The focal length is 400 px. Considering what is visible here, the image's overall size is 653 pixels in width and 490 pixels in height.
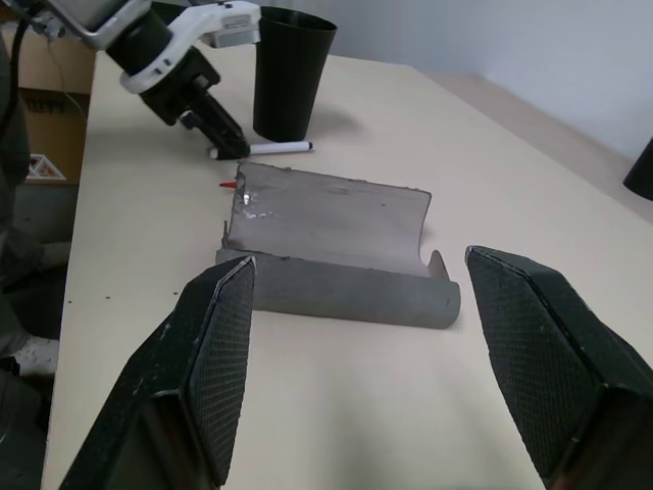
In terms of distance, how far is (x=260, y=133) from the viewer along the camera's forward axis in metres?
0.427

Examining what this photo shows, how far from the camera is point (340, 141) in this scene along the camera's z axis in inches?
18.26

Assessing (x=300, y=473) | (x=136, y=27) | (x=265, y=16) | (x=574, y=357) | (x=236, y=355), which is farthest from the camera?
(x=265, y=16)

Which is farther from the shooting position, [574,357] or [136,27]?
[136,27]

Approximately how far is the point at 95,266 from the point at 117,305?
0.037 metres

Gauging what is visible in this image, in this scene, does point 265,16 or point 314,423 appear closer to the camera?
point 314,423

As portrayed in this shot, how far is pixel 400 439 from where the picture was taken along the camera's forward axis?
0.191 m

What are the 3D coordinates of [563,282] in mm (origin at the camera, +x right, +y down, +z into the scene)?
(44, 7, 74)

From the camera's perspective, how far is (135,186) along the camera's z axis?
12.34 inches

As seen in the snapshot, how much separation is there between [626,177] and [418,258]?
0.448 meters

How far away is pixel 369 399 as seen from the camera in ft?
0.674

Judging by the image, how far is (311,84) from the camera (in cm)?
40.6

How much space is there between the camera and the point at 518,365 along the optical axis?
76 mm

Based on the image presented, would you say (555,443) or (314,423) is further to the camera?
(314,423)

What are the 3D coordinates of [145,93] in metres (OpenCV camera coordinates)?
(-0.141, -0.119, 0.313)

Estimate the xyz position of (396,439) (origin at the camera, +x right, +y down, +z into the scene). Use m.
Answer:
(0.034, 0.093, 0.191)

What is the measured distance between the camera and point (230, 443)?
7.6 centimetres

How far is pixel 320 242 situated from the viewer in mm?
303

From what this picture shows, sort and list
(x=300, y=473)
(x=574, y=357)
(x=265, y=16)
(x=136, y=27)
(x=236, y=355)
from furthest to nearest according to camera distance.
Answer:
1. (x=265, y=16)
2. (x=136, y=27)
3. (x=300, y=473)
4. (x=236, y=355)
5. (x=574, y=357)

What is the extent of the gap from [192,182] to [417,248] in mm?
193

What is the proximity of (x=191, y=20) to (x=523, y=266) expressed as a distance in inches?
12.45

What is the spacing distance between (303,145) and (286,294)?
228mm

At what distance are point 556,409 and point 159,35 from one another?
1.086ft
